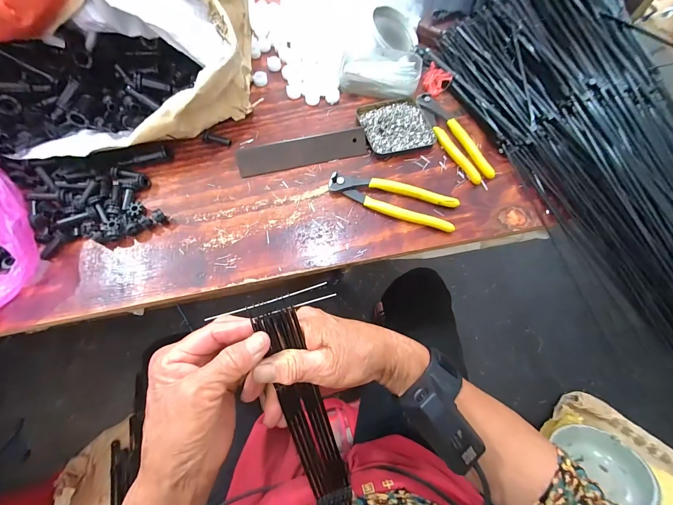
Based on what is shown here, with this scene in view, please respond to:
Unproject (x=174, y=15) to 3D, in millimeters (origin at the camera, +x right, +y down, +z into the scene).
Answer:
(-199, -291, 365)

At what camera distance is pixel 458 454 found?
21.8 centimetres

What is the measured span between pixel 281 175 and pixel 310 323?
236mm

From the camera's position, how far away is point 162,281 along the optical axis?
0.346 metres

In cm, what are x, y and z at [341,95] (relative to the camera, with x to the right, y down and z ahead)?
(0.8, -24.6, 46.4)

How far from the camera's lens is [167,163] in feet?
1.335

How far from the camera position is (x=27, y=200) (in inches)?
14.56

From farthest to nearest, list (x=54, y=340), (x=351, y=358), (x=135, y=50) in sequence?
(x=54, y=340) > (x=135, y=50) > (x=351, y=358)

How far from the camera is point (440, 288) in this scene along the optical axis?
0.559 m

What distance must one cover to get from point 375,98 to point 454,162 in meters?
0.159

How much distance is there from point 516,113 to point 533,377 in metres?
0.893

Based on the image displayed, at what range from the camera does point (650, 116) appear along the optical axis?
0.355m

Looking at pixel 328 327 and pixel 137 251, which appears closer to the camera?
pixel 328 327

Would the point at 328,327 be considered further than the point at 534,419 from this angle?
No

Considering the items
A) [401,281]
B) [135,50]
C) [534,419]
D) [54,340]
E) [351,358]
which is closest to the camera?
[351,358]

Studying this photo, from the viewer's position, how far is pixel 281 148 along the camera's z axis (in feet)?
1.309

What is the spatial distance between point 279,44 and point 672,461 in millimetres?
1367

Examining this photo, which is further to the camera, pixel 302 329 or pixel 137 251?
pixel 137 251

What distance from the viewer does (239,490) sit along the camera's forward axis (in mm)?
399

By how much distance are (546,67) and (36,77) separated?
2.271ft

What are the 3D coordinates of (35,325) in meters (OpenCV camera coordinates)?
(-0.332, 0.081, 0.327)

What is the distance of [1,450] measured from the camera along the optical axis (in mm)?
834

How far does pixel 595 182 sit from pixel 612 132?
0.066 m
